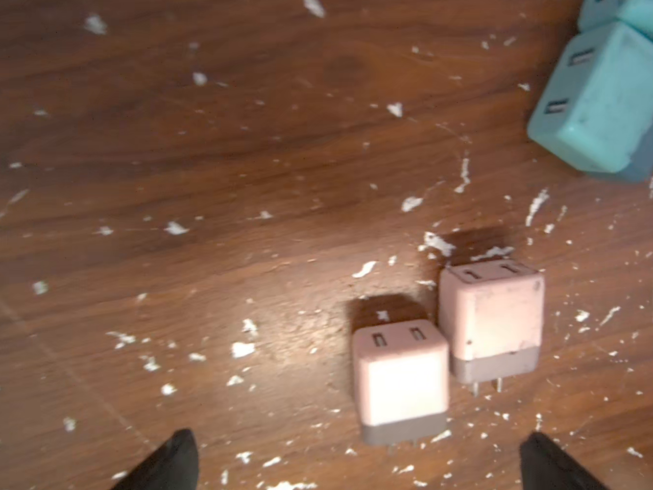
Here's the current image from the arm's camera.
From the camera, how far is the spot at pixel [622, 374]? Report lengths in m.
I'd estimate 0.198 m.
What depth would a depth sensor at the camera report for the spot at pixel [141, 143]? Report lengths in m.
Approximately 0.125 m.
Under 0.28 m from the camera, the spot at pixel [330, 477]? (yes/no)
yes
What's the camera depth reading for the spot at pixel [529, 328]? Report lengths in m.
0.142 m or so.
